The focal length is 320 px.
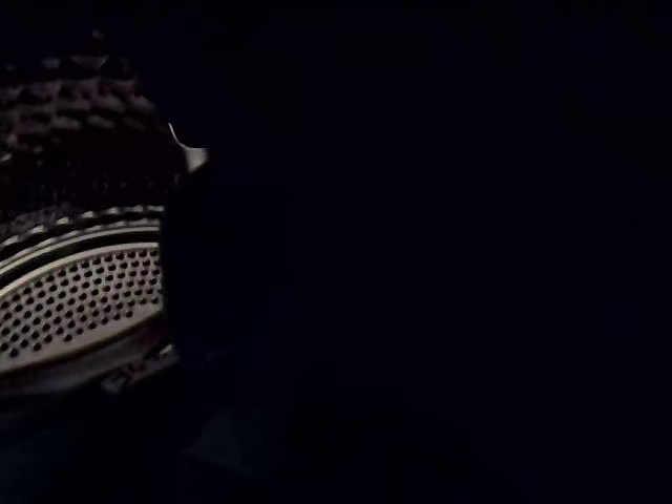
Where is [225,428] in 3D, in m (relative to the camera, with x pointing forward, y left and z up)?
(0.056, 0.021, -0.029)

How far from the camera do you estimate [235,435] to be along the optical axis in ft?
0.18

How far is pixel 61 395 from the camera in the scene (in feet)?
0.22

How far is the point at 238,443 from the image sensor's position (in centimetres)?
5.4

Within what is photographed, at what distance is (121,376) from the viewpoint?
7.8 cm

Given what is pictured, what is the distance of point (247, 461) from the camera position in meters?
0.05

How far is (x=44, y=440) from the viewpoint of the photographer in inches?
2.19

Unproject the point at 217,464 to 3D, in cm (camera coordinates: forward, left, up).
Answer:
(5.2, 2.0, -3.3)

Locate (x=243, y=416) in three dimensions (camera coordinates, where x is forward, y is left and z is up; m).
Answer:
(0.057, 0.018, -0.028)

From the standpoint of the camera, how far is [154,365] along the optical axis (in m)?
0.08

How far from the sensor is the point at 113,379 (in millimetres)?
78

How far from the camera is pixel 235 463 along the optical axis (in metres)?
0.05
